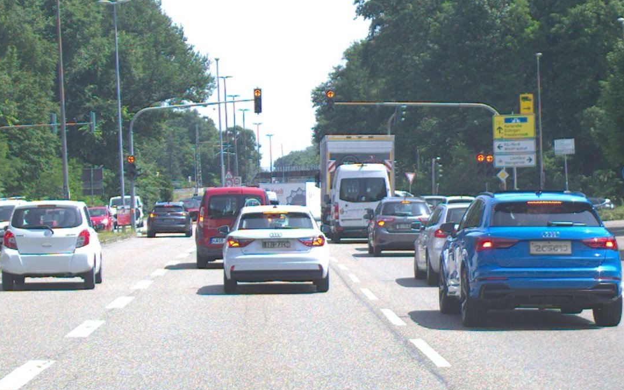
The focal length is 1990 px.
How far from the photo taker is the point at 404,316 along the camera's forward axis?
81.2 feet

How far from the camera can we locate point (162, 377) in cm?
1674

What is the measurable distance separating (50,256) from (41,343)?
12.9 m

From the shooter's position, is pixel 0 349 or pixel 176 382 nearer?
pixel 176 382

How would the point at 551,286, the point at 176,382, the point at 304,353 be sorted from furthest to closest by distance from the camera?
the point at 551,286 → the point at 304,353 → the point at 176,382

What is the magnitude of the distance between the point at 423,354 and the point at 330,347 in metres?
1.09

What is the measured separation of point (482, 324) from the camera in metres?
23.4

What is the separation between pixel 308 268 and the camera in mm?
31651

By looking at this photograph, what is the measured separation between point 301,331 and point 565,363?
5006 millimetres

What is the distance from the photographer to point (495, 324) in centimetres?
2331

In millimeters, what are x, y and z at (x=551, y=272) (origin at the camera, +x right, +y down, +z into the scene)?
(2667, 855, 22292)

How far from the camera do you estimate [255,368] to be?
1752 cm

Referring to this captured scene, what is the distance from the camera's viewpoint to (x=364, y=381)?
16.3 metres

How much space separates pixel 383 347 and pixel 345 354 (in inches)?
30.0

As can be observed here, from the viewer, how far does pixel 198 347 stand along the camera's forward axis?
19.9 m

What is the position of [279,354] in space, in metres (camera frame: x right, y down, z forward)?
(-0.31, 1.52, 19.02)

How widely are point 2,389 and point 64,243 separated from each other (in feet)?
57.9

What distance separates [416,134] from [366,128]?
1923mm

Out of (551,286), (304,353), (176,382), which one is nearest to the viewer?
(176,382)

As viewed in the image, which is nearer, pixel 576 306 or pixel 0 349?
pixel 0 349

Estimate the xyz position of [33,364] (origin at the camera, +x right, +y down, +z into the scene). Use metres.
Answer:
(-2.54, 1.54, 18.13)

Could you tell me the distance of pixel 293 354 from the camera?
19.1 metres

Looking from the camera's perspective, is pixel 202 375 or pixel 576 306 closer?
pixel 202 375
